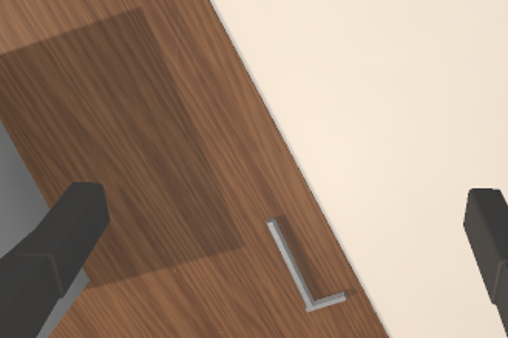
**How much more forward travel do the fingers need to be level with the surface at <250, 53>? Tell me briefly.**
114 millimeters in the pointing direction.

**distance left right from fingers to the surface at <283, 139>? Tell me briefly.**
11 millimeters to the left.

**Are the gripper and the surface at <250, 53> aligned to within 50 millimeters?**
Yep

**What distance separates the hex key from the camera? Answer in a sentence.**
It's roughly 276 millimeters from the lens.

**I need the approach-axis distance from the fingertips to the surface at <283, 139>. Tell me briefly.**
108 millimeters in the pointing direction.

